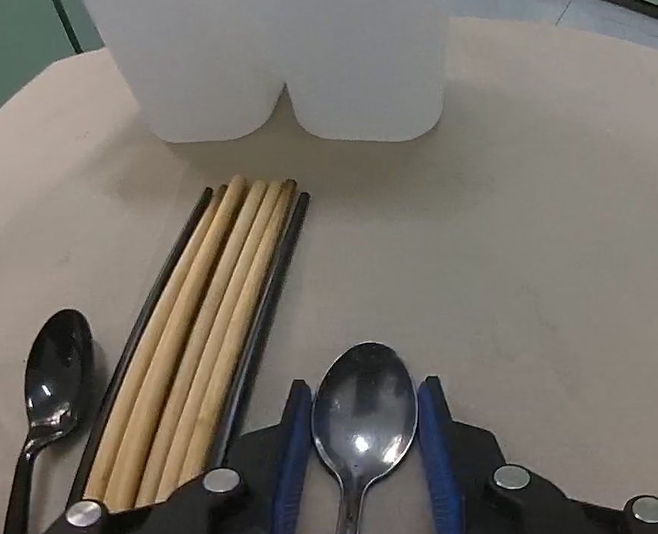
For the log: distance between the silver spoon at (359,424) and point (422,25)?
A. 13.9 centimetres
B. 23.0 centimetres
A. 13.9 centimetres
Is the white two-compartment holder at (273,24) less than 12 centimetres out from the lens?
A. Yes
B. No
B. No
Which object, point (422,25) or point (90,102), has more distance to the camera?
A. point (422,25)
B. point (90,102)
B. point (90,102)
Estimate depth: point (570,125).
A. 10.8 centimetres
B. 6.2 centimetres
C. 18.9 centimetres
C. 18.9 centimetres
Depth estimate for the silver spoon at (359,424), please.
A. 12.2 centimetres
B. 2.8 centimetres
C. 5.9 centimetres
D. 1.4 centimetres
A. 12.2 centimetres
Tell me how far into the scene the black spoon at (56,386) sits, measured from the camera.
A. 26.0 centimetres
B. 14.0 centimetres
B. 14.0 centimetres
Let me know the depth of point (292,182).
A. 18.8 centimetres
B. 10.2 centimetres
A. 18.8 centimetres
